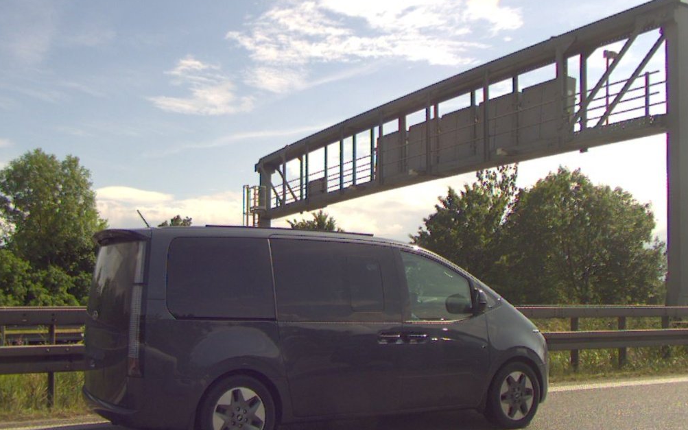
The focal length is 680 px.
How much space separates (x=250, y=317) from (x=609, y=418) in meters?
4.48

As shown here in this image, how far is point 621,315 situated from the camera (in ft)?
51.7

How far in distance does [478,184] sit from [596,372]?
35563 mm

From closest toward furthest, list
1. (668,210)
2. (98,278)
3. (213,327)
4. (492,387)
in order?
1. (98,278)
2. (213,327)
3. (492,387)
4. (668,210)

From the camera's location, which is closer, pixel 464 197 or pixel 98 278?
pixel 98 278

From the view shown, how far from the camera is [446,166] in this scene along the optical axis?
2265 cm

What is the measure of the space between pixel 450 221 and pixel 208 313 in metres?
41.5

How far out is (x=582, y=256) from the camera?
56.5 meters

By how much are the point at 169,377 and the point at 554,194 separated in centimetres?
4854

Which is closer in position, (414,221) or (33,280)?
(33,280)

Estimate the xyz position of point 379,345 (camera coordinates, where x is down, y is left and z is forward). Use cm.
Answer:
(120, -33, 647)

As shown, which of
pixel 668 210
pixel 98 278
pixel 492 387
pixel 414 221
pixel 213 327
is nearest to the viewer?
pixel 98 278

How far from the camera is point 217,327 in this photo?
550 centimetres

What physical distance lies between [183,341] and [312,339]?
1269mm

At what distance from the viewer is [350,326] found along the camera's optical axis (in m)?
6.32

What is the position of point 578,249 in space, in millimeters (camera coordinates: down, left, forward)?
(2414, -16043, 49973)

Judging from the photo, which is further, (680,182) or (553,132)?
(553,132)

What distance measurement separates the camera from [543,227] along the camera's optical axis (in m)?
46.4

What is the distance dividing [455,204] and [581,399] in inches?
1519

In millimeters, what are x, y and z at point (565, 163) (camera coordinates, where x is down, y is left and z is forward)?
(-3265, -14956, 49715)

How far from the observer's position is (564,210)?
47.1 meters

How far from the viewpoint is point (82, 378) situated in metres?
4.92

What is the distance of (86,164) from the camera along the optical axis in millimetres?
34183
